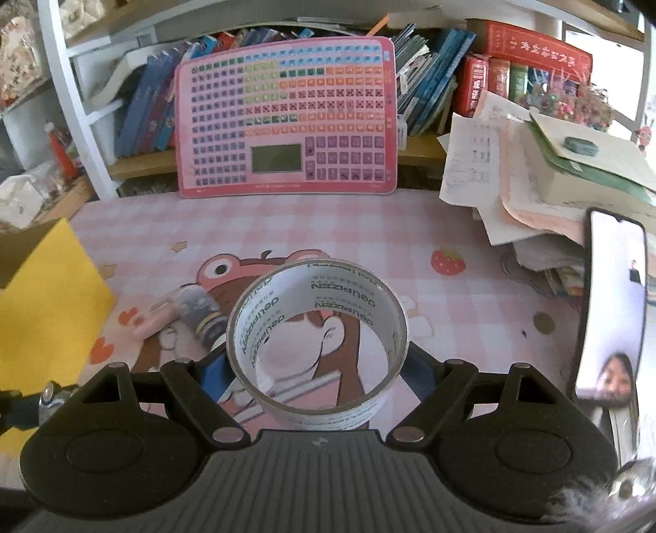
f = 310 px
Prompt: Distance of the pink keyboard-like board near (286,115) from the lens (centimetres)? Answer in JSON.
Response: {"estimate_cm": 36.0}

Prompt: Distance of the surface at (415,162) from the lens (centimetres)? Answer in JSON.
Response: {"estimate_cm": 38.4}

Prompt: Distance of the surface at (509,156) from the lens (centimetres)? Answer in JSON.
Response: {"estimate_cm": 26.6}

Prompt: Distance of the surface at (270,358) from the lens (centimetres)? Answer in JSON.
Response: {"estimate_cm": 23.4}

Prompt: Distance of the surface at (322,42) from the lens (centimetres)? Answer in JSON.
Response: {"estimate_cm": 31.4}

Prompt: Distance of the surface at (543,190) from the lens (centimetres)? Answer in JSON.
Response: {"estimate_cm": 21.3}

